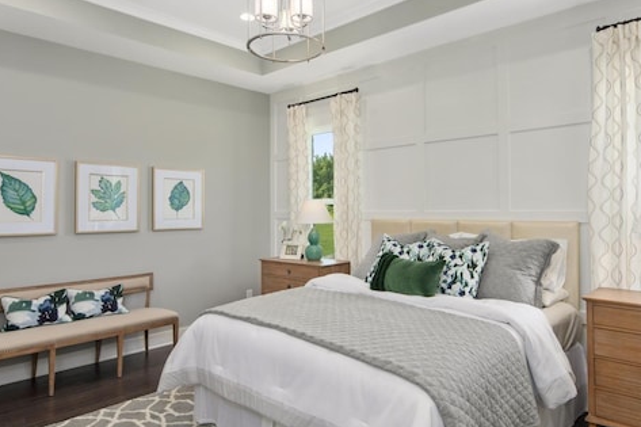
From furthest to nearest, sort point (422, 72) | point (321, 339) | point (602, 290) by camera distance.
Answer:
point (422, 72) → point (602, 290) → point (321, 339)

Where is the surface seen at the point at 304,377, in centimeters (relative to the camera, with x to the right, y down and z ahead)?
(-7, 72, 197)

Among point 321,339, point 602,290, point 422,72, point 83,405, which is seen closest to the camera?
point 321,339

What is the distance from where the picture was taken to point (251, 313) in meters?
2.58

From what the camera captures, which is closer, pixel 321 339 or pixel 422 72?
pixel 321 339

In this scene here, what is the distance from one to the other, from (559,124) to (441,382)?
2346 millimetres

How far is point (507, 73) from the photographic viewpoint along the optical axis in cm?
345

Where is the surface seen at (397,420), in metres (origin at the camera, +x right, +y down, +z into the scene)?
(0.28, 0.74, 1.56)

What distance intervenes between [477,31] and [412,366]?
9.55 feet

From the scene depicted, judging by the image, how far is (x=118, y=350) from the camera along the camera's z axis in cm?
374

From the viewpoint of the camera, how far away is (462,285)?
2.79 m

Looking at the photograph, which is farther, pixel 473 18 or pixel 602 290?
pixel 473 18

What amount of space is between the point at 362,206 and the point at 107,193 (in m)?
2.34

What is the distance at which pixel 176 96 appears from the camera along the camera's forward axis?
15.8ft

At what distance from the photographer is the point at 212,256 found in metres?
5.08

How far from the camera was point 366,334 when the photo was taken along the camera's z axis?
6.91ft

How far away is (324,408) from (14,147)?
3.42m

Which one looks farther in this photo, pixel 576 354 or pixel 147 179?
pixel 147 179

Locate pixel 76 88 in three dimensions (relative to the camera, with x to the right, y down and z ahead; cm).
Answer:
(-208, -106, 419)

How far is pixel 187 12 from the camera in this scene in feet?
13.2

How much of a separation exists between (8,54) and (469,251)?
382 centimetres

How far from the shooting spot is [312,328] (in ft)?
7.31

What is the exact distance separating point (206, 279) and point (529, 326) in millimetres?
3644
